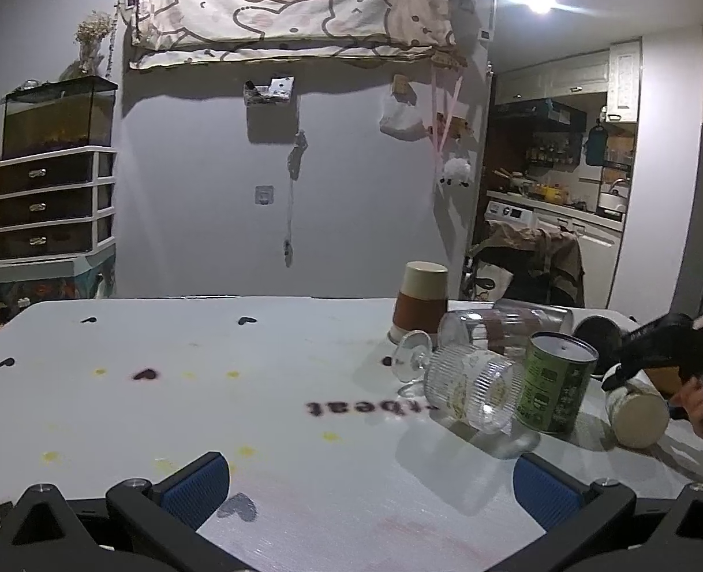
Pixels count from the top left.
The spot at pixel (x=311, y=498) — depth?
27.8 centimeters
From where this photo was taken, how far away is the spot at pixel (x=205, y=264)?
125.1 centimeters
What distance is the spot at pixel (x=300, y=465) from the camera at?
31.4 centimeters
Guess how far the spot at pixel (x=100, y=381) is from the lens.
40.3 centimeters
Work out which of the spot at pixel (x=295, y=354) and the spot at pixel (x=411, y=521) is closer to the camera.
the spot at pixel (x=411, y=521)
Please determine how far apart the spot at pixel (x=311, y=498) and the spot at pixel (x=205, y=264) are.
107.8 centimeters
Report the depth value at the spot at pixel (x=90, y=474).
26.7 centimeters
